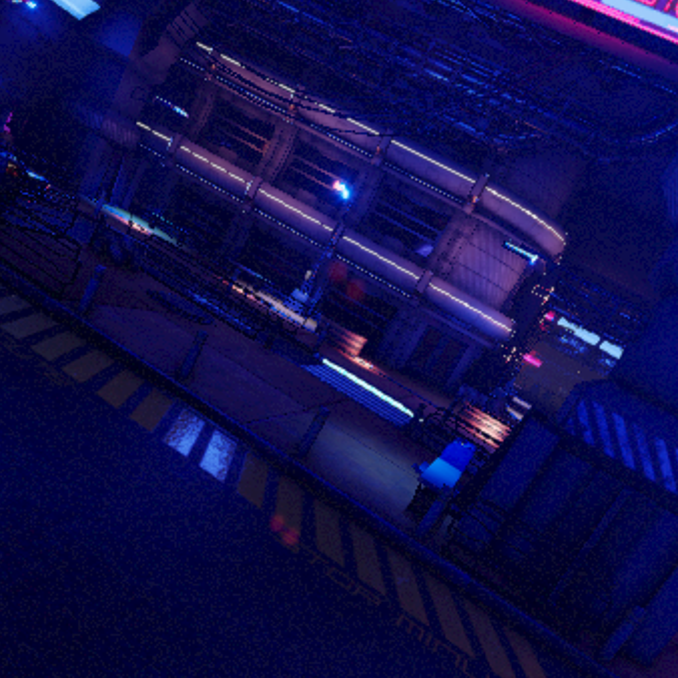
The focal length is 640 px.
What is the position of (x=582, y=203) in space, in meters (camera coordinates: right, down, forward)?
(13.17, -7.01, 36.91)

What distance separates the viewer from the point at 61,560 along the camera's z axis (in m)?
5.98

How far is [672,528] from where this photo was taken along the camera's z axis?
1107 cm

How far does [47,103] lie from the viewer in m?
32.2

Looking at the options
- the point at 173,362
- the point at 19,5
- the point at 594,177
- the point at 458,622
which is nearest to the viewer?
the point at 458,622

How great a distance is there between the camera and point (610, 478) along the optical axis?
11.3 m

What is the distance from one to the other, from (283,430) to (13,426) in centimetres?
595

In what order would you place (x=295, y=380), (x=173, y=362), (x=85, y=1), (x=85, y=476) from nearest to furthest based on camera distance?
(x=85, y=476) < (x=173, y=362) < (x=295, y=380) < (x=85, y=1)

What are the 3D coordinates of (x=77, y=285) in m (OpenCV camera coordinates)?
(-6.25, -1.16, 15.29)

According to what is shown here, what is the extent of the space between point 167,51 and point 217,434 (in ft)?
86.4

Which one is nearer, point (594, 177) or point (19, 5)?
point (19, 5)

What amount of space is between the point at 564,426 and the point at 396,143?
21444 millimetres

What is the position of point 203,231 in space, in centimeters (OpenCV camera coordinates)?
(-729, -544, 3497)

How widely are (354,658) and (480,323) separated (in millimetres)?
24921

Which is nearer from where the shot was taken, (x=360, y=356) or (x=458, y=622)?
(x=458, y=622)

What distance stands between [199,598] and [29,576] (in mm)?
1788

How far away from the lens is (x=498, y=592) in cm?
1066

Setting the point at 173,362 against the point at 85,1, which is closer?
the point at 173,362

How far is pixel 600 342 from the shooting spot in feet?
228

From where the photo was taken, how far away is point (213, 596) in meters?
6.70

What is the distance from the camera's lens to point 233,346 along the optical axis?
1790 cm

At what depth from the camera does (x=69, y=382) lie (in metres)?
10.2

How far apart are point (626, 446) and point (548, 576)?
2779 millimetres
